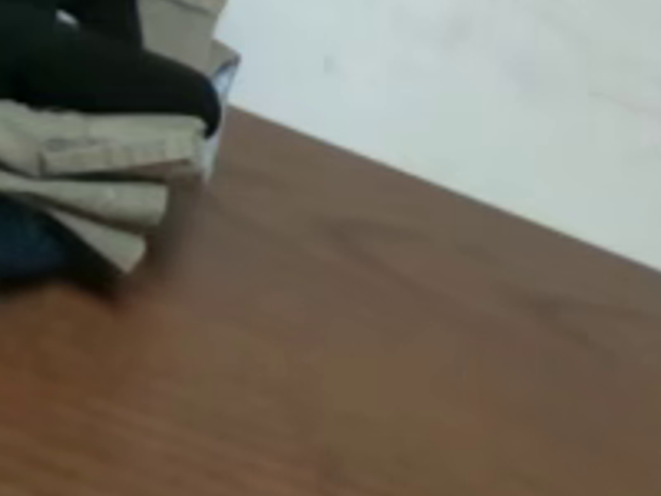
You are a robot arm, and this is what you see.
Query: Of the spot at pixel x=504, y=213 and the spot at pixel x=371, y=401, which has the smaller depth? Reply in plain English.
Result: The spot at pixel x=371, y=401 sits closer.
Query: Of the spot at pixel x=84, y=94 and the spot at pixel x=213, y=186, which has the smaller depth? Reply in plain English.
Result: The spot at pixel x=84, y=94 sits closer.
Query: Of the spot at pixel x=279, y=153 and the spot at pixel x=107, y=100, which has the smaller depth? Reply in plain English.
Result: The spot at pixel x=107, y=100 sits closer.
